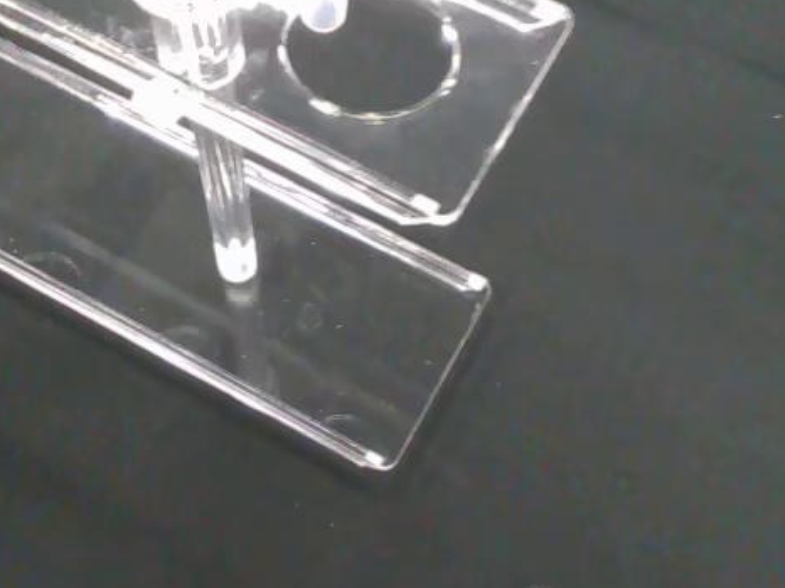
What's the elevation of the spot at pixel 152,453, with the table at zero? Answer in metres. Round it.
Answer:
0.00
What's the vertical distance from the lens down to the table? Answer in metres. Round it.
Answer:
0.40
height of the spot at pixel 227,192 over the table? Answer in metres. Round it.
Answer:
0.02
